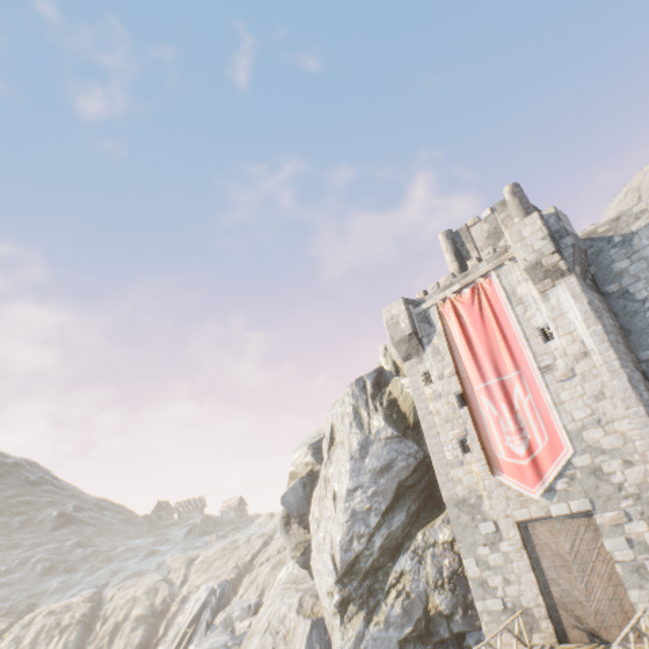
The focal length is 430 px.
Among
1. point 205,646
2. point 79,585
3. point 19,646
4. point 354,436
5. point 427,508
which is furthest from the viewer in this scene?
point 79,585

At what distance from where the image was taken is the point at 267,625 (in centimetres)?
2919

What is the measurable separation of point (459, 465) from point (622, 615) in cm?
706

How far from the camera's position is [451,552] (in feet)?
65.9

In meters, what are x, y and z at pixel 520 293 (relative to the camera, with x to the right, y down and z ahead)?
(8.20, -1.30, 17.25)

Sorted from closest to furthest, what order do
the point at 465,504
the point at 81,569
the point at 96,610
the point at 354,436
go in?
the point at 465,504 → the point at 354,436 → the point at 96,610 → the point at 81,569

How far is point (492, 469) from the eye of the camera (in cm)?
1747

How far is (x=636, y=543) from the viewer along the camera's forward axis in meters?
13.6

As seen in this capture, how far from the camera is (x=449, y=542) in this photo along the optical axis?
66.4ft

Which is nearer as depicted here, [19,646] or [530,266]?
[530,266]

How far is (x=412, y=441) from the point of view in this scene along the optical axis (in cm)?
2247

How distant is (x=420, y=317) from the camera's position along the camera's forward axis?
827 inches

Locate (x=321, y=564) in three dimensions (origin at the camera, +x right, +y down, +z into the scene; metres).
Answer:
(0.01, 13.50, 25.42)

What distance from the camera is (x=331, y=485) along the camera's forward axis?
25748mm

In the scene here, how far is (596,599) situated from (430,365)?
10390mm

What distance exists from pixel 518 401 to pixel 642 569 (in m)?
6.35

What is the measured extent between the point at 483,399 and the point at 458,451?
2.72 m

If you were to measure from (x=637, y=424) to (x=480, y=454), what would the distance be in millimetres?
6138

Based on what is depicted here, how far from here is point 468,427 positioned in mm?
18581

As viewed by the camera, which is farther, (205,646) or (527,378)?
(205,646)

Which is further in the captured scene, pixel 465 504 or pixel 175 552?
pixel 175 552

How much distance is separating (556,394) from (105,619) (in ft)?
184

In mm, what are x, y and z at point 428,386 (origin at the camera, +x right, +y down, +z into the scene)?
(5036, 2929, 20361)
